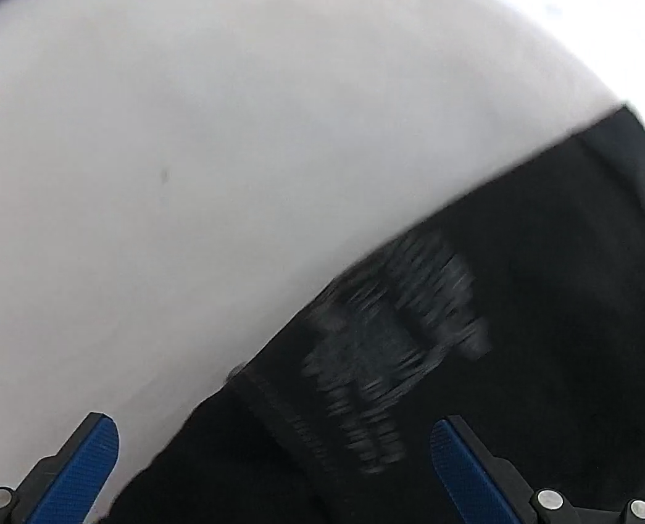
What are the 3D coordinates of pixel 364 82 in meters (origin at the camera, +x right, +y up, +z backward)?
(0.045, 0.181, -0.358)

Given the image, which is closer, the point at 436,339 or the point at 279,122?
the point at 436,339

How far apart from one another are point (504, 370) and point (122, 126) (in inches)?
12.56

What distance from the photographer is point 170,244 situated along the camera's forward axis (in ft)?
0.748

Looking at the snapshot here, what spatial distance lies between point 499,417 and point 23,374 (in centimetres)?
26.2

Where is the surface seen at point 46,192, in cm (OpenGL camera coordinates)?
(-19.8, 5.9, -22.9)

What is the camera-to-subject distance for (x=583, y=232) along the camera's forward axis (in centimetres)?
24.9

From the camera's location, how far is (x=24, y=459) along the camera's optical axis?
14.3 centimetres

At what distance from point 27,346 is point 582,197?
42.2 cm

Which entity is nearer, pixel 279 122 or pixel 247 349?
pixel 247 349

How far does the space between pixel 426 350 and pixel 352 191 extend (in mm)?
140

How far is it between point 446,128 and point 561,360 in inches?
9.55

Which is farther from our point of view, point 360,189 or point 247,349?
point 360,189

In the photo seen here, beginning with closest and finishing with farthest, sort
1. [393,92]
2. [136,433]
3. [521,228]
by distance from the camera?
[136,433] → [521,228] → [393,92]

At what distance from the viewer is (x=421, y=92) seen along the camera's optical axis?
0.372 meters

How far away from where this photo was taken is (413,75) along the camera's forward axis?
38.8 cm

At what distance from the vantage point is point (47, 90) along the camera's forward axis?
28.6 cm

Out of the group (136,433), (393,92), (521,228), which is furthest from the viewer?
(393,92)

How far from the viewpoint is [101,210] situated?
0.230m

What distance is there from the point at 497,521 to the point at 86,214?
0.892 feet

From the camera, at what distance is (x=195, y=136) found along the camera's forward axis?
0.278 meters

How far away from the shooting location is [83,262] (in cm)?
20.9

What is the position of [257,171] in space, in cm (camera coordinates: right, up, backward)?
(-4.5, 6.6, -27.1)
